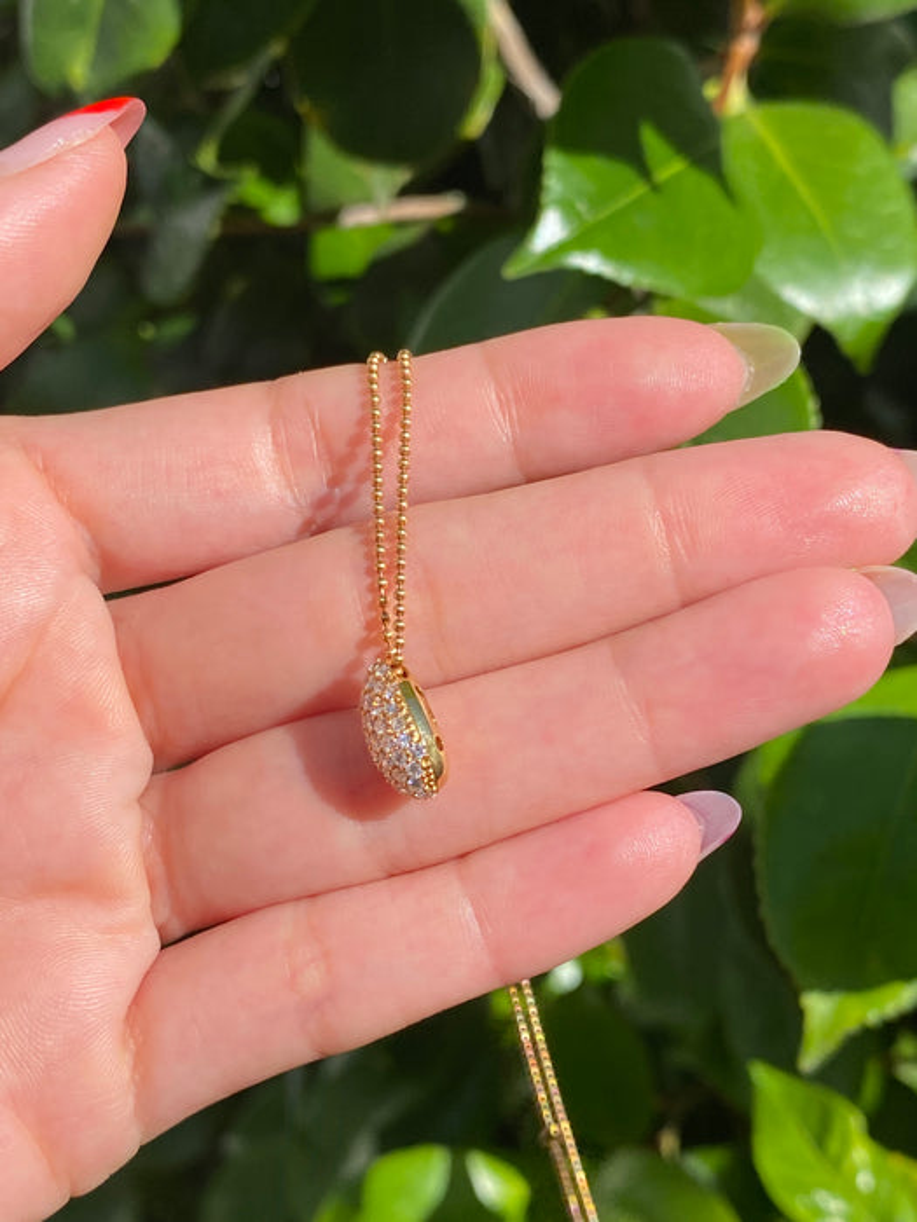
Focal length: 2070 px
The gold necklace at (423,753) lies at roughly 18.9 centimetres from the camera.
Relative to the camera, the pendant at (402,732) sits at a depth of 18.9 centimetres.
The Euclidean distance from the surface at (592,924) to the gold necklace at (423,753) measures 2.2 centimetres.
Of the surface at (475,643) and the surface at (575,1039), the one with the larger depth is the surface at (575,1039).
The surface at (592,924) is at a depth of 19.1 centimetres.
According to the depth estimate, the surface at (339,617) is 20.4 centimetres from the camera.
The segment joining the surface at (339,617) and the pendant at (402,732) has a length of 2.0 centimetres.
